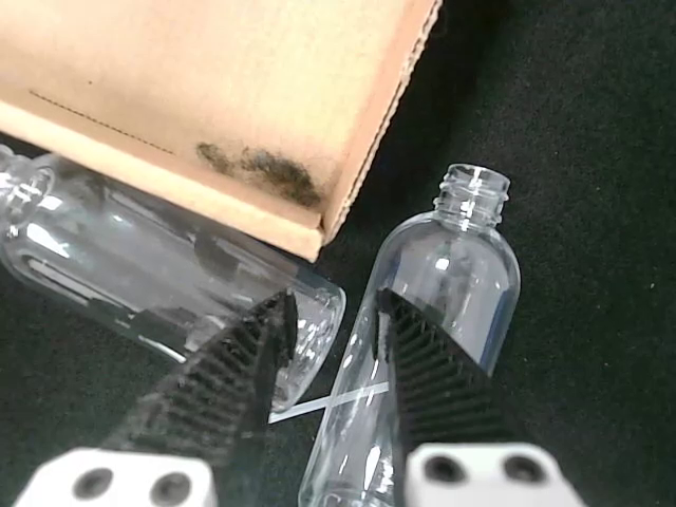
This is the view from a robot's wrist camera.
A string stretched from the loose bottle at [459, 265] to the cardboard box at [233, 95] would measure 0.08 m.
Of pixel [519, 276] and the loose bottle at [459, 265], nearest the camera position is the loose bottle at [459, 265].
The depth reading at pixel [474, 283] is 0.13 m.
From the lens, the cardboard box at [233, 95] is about 0.15 m away.
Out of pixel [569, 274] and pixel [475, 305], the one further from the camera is pixel [569, 274].
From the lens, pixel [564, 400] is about 0.16 m away.
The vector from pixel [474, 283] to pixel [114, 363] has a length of 0.12 m.
